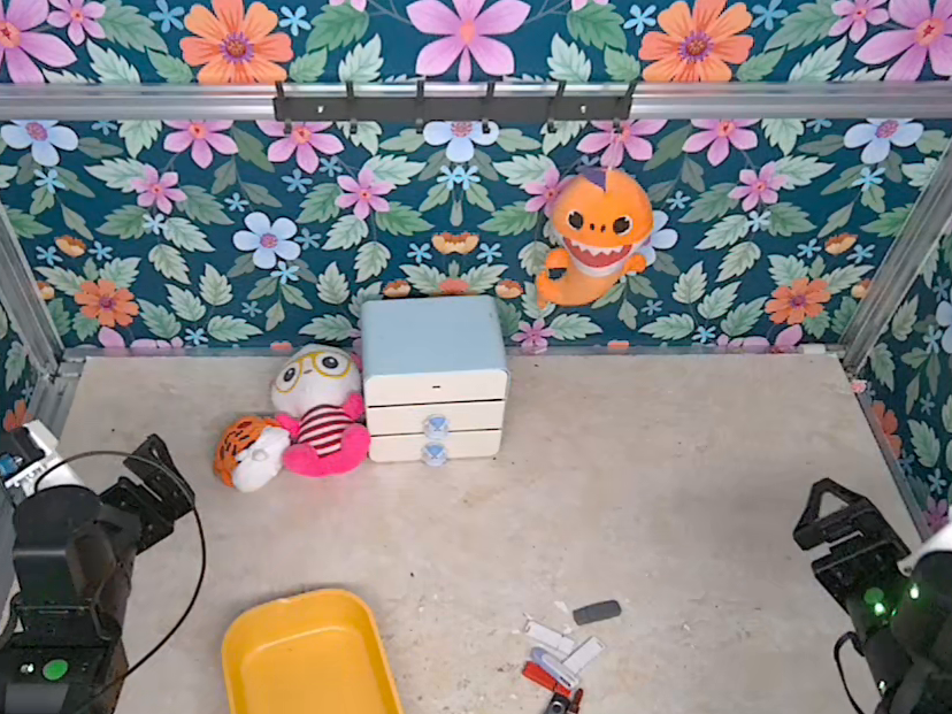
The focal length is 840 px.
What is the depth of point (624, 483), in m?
1.095
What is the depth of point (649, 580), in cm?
99.8
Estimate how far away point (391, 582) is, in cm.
100.1
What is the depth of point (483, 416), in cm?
104.7
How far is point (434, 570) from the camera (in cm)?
100.7
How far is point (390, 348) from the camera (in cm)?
101.8
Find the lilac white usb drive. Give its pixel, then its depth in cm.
(590, 649), 94.3 cm
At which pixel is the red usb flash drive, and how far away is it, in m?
(538, 673), 0.919 m
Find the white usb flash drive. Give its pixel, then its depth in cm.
(539, 636), 94.7 cm
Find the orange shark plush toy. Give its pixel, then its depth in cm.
(603, 228), 98.5 cm
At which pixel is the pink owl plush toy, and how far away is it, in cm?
(320, 394), 108.5 cm
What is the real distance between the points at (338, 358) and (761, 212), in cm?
58.3
